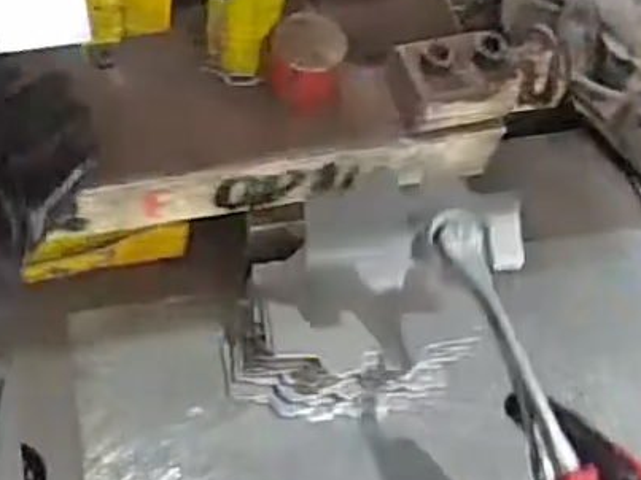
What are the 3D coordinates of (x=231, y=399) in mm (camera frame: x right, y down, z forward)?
(-55, 95, 569)

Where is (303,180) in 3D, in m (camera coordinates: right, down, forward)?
(-0.011, -0.034, 0.531)

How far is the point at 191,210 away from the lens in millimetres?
518

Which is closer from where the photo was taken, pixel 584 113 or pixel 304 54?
pixel 304 54

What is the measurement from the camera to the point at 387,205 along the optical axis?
480 millimetres

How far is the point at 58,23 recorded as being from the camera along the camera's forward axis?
42.0 centimetres

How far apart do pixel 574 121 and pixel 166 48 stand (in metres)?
0.323

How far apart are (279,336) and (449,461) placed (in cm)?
13.3

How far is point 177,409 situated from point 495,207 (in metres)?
0.221

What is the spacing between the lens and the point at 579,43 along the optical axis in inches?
28.29

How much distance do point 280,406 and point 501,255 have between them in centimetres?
16.9

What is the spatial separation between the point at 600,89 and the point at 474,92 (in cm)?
22.6

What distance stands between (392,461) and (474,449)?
0.051 m

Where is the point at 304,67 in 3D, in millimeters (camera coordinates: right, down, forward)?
(-9, -92, 494)

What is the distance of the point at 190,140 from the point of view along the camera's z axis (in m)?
0.514

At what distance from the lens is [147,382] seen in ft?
1.830

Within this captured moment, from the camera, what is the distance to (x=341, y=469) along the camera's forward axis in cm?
56.4

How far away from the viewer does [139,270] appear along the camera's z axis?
593 millimetres

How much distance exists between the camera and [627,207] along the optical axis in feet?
2.286
